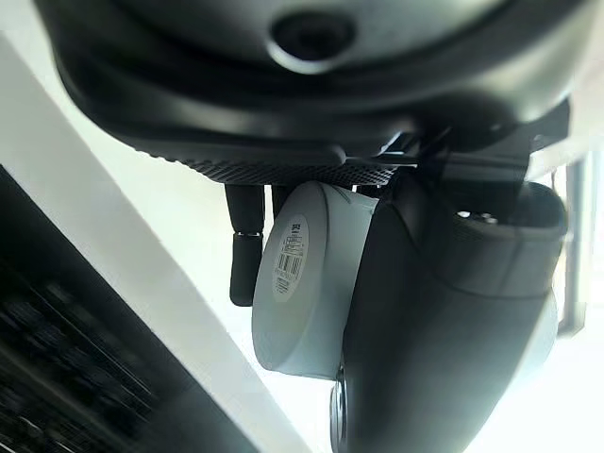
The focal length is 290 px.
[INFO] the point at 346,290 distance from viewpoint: 3.4in
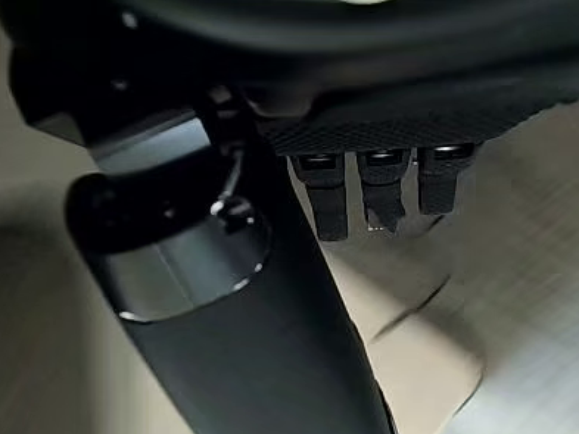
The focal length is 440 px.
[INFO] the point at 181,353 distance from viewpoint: 2.8in
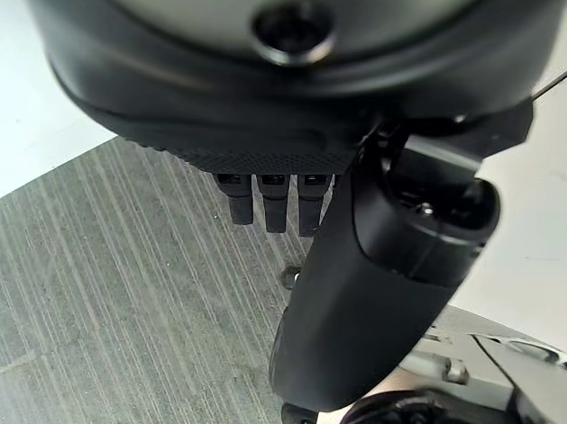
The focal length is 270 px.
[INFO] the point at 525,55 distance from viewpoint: 1.6in
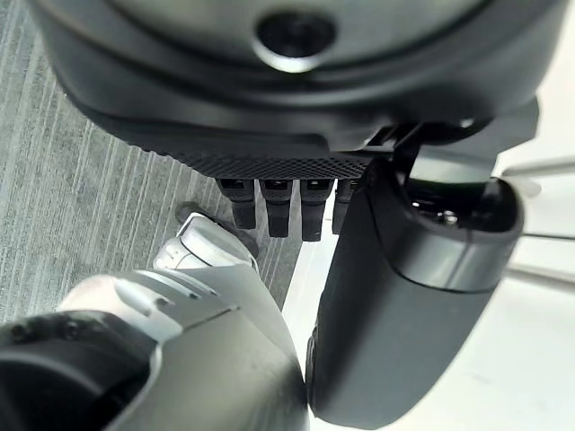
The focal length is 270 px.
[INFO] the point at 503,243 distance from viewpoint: 2.1in
